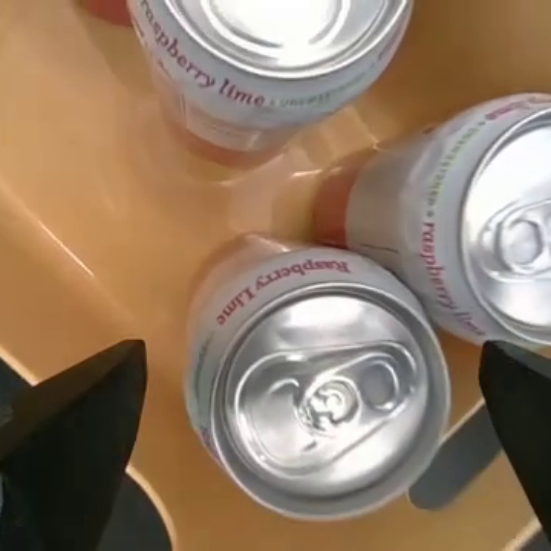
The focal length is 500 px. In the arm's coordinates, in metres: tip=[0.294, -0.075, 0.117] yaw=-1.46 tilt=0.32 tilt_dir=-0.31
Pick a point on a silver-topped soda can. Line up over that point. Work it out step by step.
Silver-topped soda can: pixel (317, 380)
Spot straight below the gripper: (311, 362)
Offset right in the image ≈ -0.002 m
Offset up in the image ≈ -0.001 m
Image right, in the arm's axes = (cos(yaw), sin(yaw)) = (cos(-1.46), sin(-1.46)) = (0.111, -0.994)
Image up, in the arm's axes = (-sin(yaw), cos(yaw)) = (0.994, 0.111)
Move = offset right × image right + offset up × image up = -0.002 × (0.111, -0.994) + (-0.001) × (0.994, 0.111) = (-0.001, 0.002) m
Target = tip + move = (0.294, -0.075) + (-0.001, 0.002) = (0.293, -0.073) m
Distance to move = √((-0.001)² + 0.002²) = 0.002 m
Lined up to begin with (within 0.02 m)? 0.002 < 0.02, so yes
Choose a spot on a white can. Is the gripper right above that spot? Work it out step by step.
White can: pixel (264, 61)
Spot straight below the gripper: (311, 362)
Offset right in the image ≈ -0.012 m
Offset up in the image ≈ 0.061 m
Image right, in the arm's axes = (cos(yaw), sin(yaw)) = (cos(-1.46), sin(-1.46)) = (0.111, -0.994)
Image up, in the arm's axes = (-sin(yaw), cos(yaw)) = (0.994, 0.111)
Move = offset right × image right + offset up × image up = -0.012 × (0.111, -0.994) + 0.061 × (0.994, 0.111) = (0.059, 0.019) m
Target = tip + move = (0.294, -0.075) + (0.059, 0.019) = (0.353, -0.056) m
Distance to move = √(0.059² + 0.019²) = 0.062 m
Lined up (within 0.02 m)? 0.062 ≥ 0.02, so no
